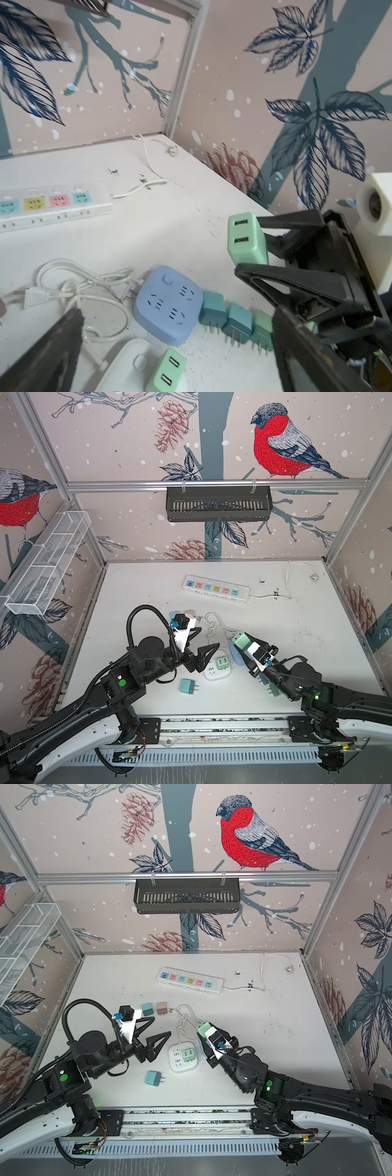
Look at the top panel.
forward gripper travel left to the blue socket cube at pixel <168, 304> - 17.6 cm
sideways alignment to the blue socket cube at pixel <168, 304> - 1.0 cm left
